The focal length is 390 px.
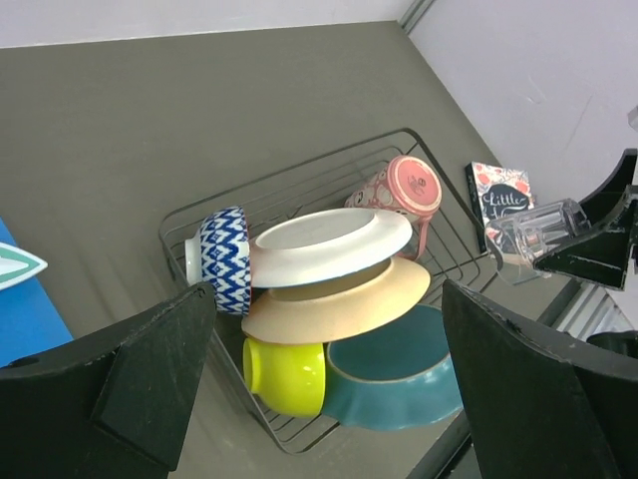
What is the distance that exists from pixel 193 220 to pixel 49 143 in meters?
0.183

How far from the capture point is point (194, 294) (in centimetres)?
12.9

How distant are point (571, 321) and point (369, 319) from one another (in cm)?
61.8

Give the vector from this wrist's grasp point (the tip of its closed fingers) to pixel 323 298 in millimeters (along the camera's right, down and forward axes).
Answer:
(-1, 34, 203)

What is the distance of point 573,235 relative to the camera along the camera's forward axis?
40.1cm

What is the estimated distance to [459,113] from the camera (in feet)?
2.871

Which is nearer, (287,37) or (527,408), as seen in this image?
(527,408)

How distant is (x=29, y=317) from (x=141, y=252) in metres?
0.121

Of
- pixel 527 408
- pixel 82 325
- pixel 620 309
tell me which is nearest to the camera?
pixel 527 408

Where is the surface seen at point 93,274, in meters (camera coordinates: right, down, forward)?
(-0.247, 0.037, 0.414)

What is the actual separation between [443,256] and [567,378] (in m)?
0.616

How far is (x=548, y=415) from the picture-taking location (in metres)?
0.076

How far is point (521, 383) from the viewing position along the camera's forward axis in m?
0.086

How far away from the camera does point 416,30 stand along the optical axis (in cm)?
92.8

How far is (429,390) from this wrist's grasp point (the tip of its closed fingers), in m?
0.235

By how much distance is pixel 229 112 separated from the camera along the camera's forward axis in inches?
22.98

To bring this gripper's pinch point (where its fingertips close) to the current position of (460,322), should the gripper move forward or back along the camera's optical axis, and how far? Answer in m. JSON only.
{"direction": "back", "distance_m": 0.022}

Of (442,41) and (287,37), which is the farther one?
(442,41)

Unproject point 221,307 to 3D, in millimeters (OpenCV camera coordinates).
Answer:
(-99, 65, 376)

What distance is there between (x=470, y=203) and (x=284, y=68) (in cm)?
42.8

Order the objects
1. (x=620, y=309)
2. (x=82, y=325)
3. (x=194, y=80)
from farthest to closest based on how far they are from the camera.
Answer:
(x=620, y=309)
(x=194, y=80)
(x=82, y=325)

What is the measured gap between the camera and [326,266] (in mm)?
344

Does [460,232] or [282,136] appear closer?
[282,136]

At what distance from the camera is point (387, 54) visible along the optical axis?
83.9 centimetres

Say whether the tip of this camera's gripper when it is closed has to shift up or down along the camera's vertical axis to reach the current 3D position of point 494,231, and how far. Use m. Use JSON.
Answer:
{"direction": "up", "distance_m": 0.030}

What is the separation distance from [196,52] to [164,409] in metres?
0.620

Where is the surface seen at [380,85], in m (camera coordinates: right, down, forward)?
(0.113, -0.312, 0.782)
